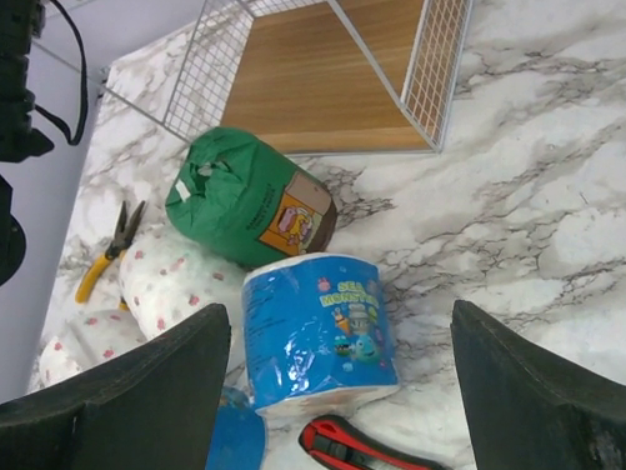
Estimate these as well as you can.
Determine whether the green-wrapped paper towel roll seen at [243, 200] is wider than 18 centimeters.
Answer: No
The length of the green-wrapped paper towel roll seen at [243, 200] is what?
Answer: Approx. 14.6 centimeters
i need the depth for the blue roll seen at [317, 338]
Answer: Approx. 33.6 centimeters
